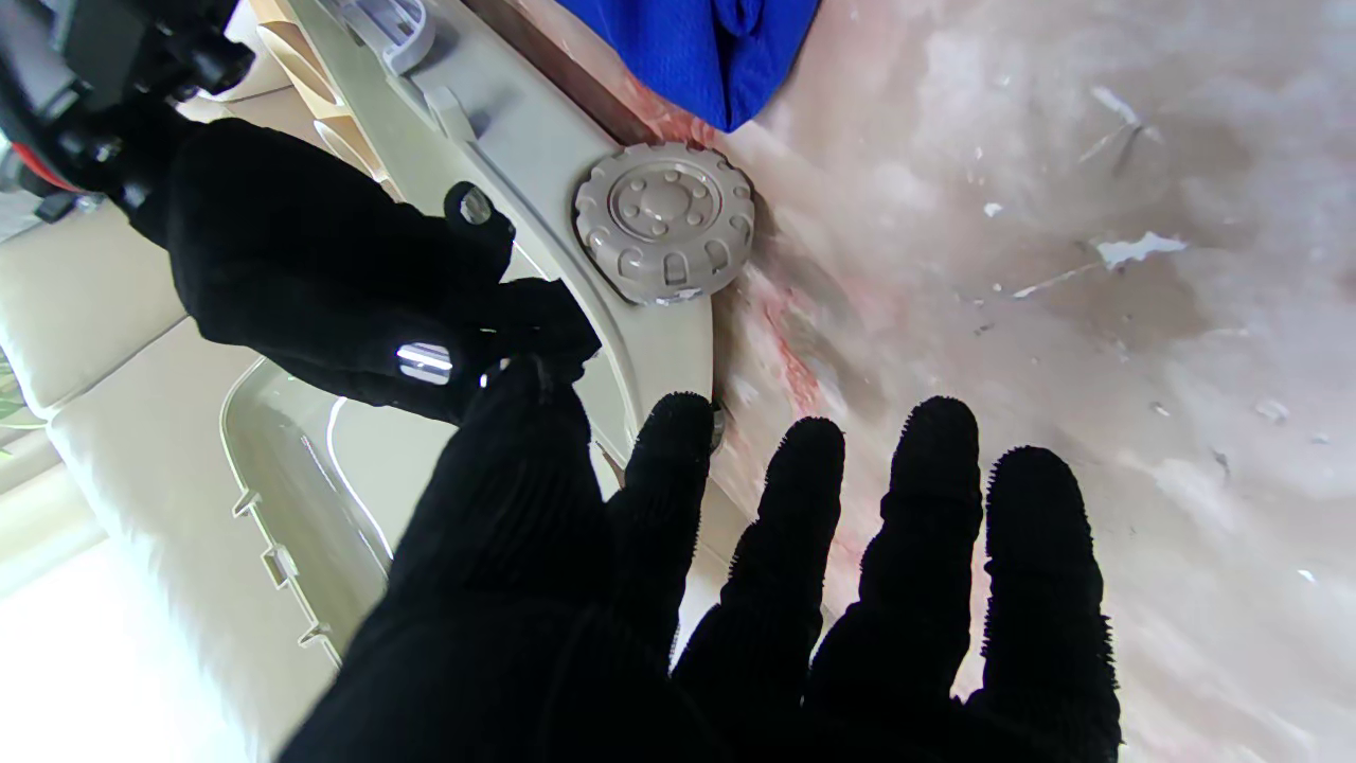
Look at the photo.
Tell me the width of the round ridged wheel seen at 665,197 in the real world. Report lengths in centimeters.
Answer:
Approx. 5.5 centimeters.
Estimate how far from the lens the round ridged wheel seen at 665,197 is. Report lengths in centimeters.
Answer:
Approx. 17.9 centimeters.
